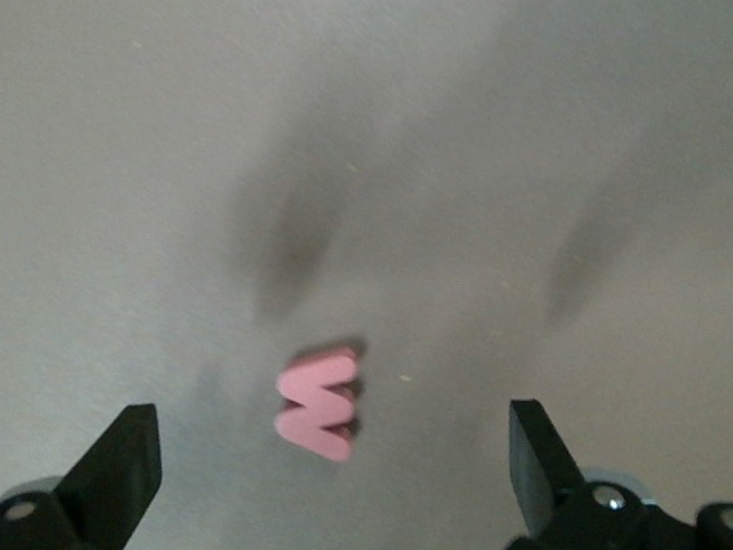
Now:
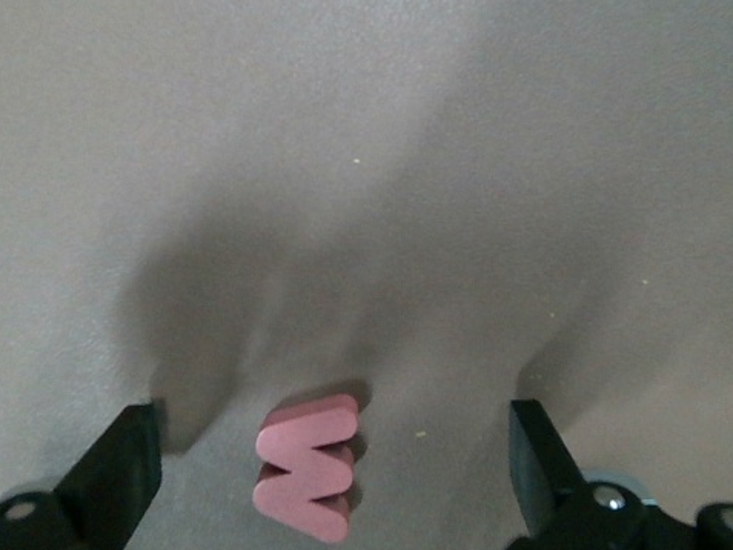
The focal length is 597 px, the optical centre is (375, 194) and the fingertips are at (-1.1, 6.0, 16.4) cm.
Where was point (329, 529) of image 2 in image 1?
[336, 450]
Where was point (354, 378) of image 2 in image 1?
[355, 334]
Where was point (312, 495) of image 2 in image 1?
[322, 424]
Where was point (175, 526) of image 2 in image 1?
[216, 448]
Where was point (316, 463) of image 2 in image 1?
[325, 400]
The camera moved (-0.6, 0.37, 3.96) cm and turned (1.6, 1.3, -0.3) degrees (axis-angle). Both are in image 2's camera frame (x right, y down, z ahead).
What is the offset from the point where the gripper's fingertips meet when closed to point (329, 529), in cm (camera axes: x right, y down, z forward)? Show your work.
In image 1: (336, 450)
Lens distortion: small
Corrected for the turn = (336, 450) rotated by (-1.6, -1.3, 0.3) degrees = (320, 470)
Shift in y = 470 - 529 = -59 px
Pixels from centre = 470 - 194 = 276 px
Depth = (focal length * move down - pixels from centre * move ahead) / shift = (597 * 0.37 - 276 * 3.96) / (-59) = (220.89 - 1092.96) / (-59) = -872.07 / (-59) = 14.8 cm
Right of the camera = (x - centre x) * depth / focal length = (329 - 375) * 14.8 / 597 = -1.1 cm
Down from the camera = (y - centre y) * depth / focal length = (529 - 194) * 14.8 / 597 = 8.3 cm
From the fingertips = (right, down, depth) - fingertips = (-1.1, 8.3, 14.8) - (-1.1, 6.0, 16.4) = (0.0, 2.3, -1.6) cm
Between the fingers? no
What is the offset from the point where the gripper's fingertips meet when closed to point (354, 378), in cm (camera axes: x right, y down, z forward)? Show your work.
In image 1: (355, 334)
Lens distortion: small
Corrected for the turn = (355, 334) rotated by (-1.6, -1.3, 0.3) degrees = (340, 352)
Shift in y = 352 - 378 = -26 px
Pixels from centre = 352 - 194 = 158 px
Depth = (focal length * move down - pixels from centre * move ahead) / shift = (597 * 0.37 - 158 * 3.96) / (-26) = (220.89 - 625.68) / (-26) = -404.79 / (-26) = 15.6 cm
Right of the camera = (x - centre x) * depth / focal length = (354 - 375) * 15.6 / 597 = -0.5 cm
Down from the camera = (y - centre y) * depth / focal length = (378 - 194) * 15.6 / 597 = 4.8 cm
From the fingertips = (right, down, depth) - fingertips = (-0.5, 4.8, 15.6) - (-1.1, 6.0, 16.4) = (0.6, -1.2, -0.8) cm
Between the fingers? maybe
